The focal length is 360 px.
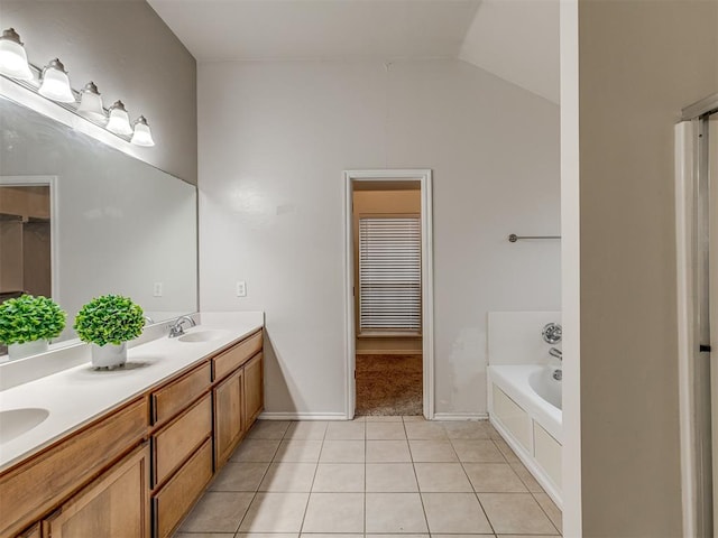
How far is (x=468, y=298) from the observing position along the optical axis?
2.96 meters

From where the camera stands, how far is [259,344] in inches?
114

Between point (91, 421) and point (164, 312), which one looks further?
point (164, 312)

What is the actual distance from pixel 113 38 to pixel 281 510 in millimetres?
2794

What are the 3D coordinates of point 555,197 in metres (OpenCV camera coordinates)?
(1.62, -0.59, 2.93)

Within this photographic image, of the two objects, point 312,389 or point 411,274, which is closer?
point 312,389

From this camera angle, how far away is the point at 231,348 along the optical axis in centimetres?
233

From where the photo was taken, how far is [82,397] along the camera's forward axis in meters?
1.29

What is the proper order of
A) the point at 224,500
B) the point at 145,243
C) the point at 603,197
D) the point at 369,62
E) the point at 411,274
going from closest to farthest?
1. the point at 603,197
2. the point at 224,500
3. the point at 145,243
4. the point at 369,62
5. the point at 411,274

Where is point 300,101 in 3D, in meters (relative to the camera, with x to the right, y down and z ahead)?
(-0.49, -1.39, 2.96)

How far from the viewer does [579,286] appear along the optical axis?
40.8 inches

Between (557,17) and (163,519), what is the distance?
3.31m

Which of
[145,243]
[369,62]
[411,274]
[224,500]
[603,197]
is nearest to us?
[603,197]

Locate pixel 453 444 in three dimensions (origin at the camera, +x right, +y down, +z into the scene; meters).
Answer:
(0.69, 1.27, 2.58)

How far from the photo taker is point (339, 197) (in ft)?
9.70

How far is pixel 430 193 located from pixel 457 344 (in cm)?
128

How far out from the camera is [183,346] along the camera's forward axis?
2158 millimetres

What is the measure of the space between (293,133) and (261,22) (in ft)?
2.53

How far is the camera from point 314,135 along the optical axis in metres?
2.96

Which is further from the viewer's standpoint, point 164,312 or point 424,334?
point 424,334

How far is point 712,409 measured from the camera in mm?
987

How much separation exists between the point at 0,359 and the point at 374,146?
258 cm

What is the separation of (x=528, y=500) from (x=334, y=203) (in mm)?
2366
